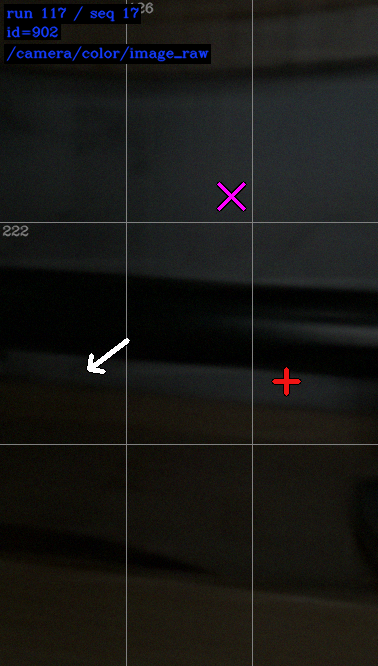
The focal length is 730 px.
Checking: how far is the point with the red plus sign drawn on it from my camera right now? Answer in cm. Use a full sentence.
The point with the red plus sign drawn on it lies at roughly 26.5 cm from the camera.
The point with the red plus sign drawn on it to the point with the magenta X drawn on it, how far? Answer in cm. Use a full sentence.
Taking depth into account, the point with the red plus sign drawn on it and the point with the magenta X drawn on it are 6.9 cm apart.
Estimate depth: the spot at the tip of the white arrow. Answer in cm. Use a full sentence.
In camera coordinates, the spot at the tip of the white arrow has a depth of 26.9 cm.
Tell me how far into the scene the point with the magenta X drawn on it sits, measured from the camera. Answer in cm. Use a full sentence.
The camera sees the point with the magenta X drawn on it at a depth of 25.7 cm.
